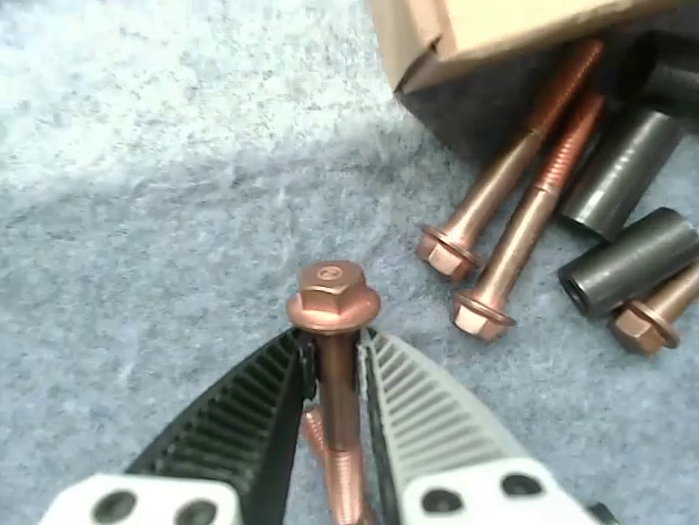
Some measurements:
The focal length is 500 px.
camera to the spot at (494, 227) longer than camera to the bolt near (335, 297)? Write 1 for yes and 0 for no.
1
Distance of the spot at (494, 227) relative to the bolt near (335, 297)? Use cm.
6.1 cm
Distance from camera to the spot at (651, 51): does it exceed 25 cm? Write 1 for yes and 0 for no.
0
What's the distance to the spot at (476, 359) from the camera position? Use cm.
15.8 cm
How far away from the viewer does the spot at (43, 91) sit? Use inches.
5.5 in
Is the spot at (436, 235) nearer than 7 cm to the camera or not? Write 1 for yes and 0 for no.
0
